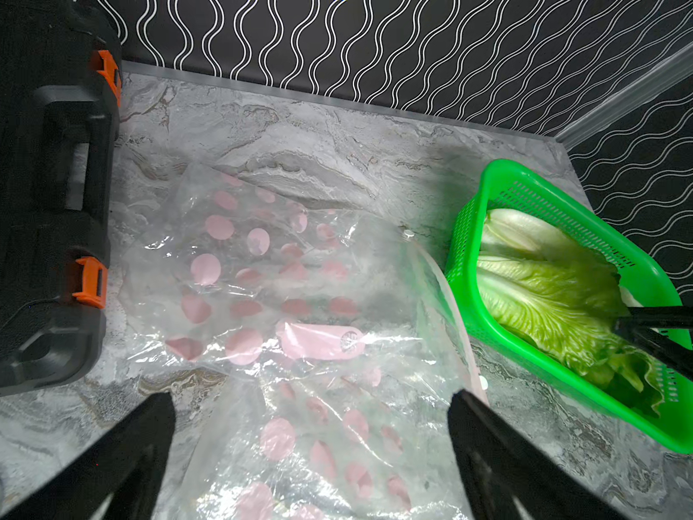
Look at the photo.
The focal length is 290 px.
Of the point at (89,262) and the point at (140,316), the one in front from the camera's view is the point at (89,262).
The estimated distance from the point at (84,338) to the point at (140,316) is 0.070 meters.
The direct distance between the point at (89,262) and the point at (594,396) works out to 0.539 meters.
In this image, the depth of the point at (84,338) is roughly 0.209 meters.
